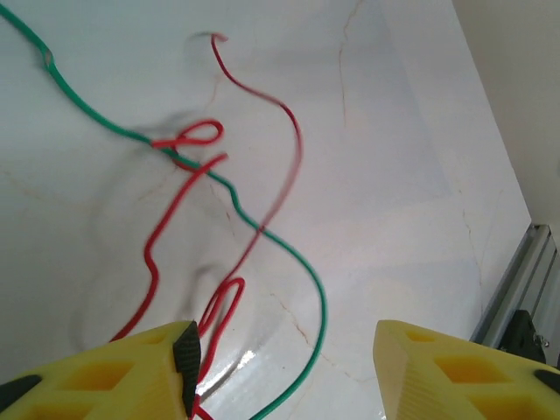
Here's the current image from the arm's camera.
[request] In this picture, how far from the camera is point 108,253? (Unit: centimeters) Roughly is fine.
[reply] 14cm
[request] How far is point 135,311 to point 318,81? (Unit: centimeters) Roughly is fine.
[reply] 19cm
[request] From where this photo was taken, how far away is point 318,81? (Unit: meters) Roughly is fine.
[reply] 0.24m
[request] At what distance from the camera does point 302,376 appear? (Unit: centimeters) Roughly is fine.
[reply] 18cm
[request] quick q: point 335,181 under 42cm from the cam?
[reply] yes
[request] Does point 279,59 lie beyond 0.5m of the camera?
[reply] no
